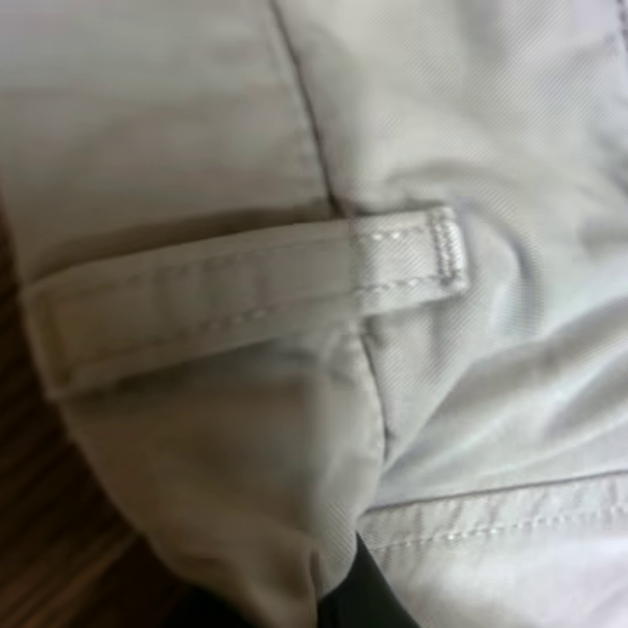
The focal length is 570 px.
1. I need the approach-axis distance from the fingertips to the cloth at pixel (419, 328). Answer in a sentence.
Looking down the gripper's axis, the fingertips are behind the cloth by 1.3 centimetres.
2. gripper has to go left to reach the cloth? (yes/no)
no
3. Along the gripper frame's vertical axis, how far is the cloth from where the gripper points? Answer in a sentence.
On the wrist cam picture, the cloth is away from where the fingers aim, vertically, by 2.9 centimetres up.
